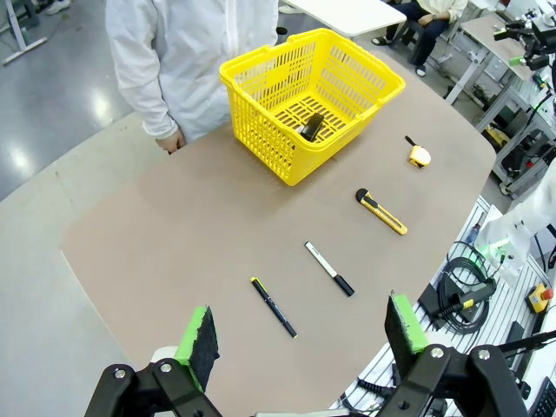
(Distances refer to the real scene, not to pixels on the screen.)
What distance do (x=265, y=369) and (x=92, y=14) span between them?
11.348 feet

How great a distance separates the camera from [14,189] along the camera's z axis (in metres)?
1.43

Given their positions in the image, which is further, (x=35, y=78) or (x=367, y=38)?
(x=367, y=38)

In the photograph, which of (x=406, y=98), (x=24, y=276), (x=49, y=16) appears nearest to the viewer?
(x=406, y=98)

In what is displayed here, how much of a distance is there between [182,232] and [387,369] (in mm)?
572

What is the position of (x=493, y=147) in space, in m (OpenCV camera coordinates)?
(1.726, -0.520, 2.057)

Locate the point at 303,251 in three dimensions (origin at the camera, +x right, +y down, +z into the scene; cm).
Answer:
(5.2, 7.7, 61.4)

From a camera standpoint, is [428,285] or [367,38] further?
[367,38]

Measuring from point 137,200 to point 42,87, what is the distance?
218.4 cm

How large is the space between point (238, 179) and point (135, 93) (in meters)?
0.38

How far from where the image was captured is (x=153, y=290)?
52.8 centimetres

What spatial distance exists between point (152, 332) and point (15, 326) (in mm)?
1287

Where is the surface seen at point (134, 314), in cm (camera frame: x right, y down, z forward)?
(-25.4, 18.2, 50.0)

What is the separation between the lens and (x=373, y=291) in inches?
23.66

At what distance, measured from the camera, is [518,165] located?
6.465ft

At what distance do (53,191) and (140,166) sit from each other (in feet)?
1.81

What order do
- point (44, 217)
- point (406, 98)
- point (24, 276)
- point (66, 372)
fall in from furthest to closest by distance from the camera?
point (44, 217) > point (24, 276) > point (66, 372) > point (406, 98)

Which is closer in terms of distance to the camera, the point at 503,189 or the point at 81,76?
the point at 81,76

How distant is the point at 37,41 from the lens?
203.4 centimetres

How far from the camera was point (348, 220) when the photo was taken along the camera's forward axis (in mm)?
666

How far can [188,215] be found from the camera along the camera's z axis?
607mm

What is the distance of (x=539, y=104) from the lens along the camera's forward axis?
57.41 inches

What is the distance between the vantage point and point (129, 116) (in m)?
1.80
